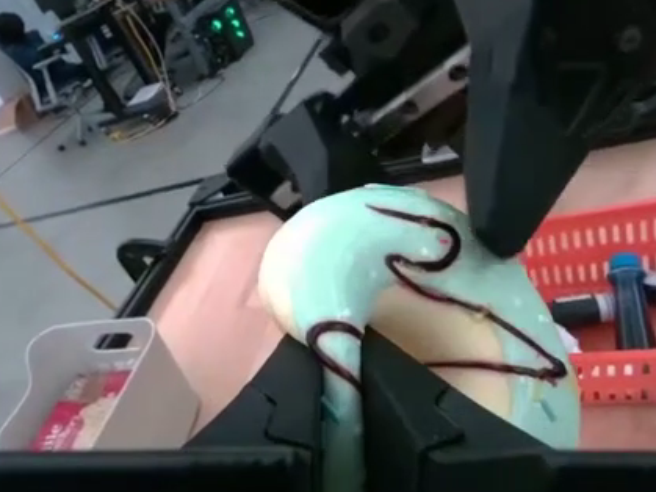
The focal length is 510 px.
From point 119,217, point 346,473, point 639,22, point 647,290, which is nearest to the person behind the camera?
point 346,473

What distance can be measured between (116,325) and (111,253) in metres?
2.406

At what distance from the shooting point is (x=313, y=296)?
0.095 m

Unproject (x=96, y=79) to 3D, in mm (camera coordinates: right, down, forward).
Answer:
(-1938, -1393, 4072)

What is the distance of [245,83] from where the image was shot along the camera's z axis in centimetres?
394.0

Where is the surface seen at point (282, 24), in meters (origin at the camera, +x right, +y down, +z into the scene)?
(-0.456, -2.176, 4.973)

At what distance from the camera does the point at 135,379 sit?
31.9 centimetres

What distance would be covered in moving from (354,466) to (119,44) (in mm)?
4851

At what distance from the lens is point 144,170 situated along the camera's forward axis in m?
3.340

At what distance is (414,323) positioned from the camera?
0.104 meters

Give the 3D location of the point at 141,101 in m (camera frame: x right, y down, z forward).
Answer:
(-1.570, -1.216, 4.138)

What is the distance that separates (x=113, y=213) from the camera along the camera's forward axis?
298.2cm

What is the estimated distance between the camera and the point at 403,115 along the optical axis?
0.175 m

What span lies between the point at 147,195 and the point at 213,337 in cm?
275.6

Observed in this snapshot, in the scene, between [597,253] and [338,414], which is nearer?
[338,414]

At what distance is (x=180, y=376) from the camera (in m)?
0.366

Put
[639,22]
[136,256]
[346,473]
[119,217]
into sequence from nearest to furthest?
[346,473], [639,22], [136,256], [119,217]

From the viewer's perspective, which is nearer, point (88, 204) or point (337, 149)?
point (337, 149)

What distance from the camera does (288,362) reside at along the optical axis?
0.084 m

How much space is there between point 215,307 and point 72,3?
13.834ft

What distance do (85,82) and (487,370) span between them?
5098 mm

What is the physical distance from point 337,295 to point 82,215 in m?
3.456

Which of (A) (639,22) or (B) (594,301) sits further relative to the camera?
(B) (594,301)
